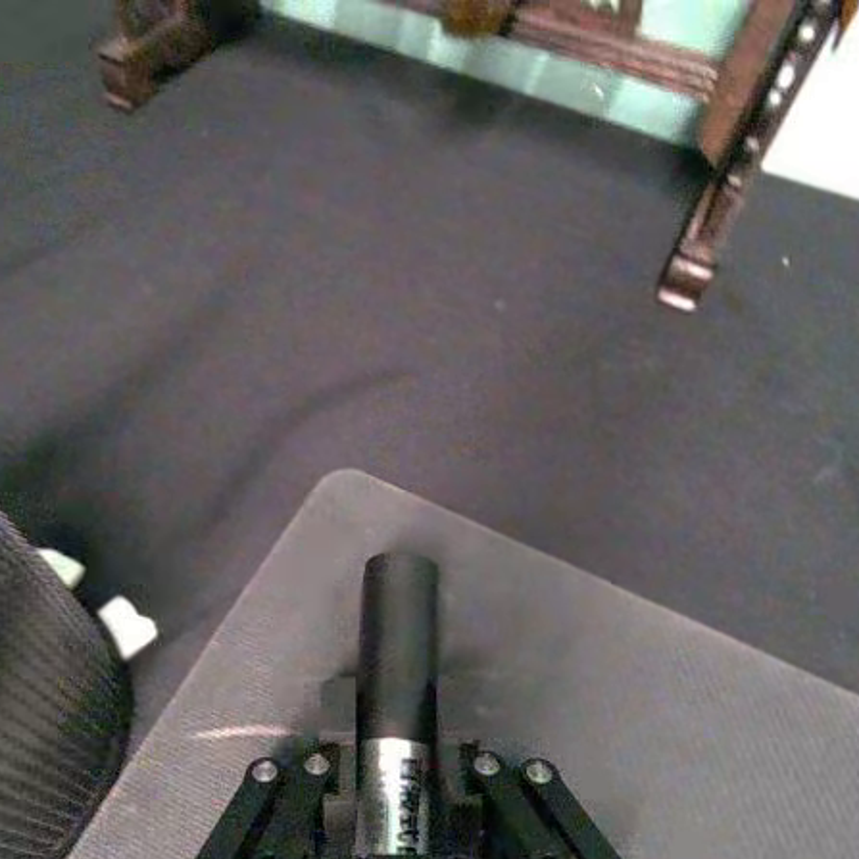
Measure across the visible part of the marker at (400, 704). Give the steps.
Actual size ~ 1.6 cm
Endpoints: (357, 703), (434, 705)
Apparent size = sqrt((434 - 357)**2 + (705 - 703)**2) = 77 px
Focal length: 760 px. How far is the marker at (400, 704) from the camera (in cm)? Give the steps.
Distance = focal length * actual size / apparent size = 760 * 1.6 / 77 = 15.8 cm
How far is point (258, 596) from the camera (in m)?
0.203
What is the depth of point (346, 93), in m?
0.341
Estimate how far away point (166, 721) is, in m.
0.183
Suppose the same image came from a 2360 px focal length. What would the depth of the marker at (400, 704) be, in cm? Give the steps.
Distance = focal length * actual size / apparent size = 2360 * 1.6 / 77 = 49.0 cm
